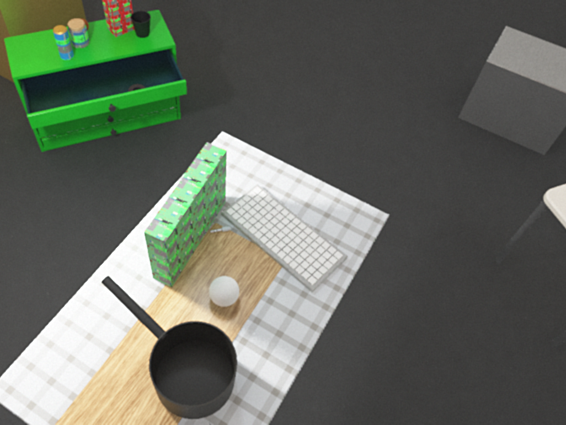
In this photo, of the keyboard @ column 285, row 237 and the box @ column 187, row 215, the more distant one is the keyboard.
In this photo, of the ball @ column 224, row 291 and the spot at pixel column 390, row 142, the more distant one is the spot at pixel column 390, row 142.
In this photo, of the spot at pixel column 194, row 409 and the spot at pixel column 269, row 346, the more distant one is the spot at pixel column 269, row 346.
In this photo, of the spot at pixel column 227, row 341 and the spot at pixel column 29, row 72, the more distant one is the spot at pixel column 29, row 72.
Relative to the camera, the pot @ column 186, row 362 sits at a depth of 1145 mm.
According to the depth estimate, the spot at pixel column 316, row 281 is 1274 mm from the camera.
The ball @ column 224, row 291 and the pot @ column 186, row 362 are 166 mm apart.
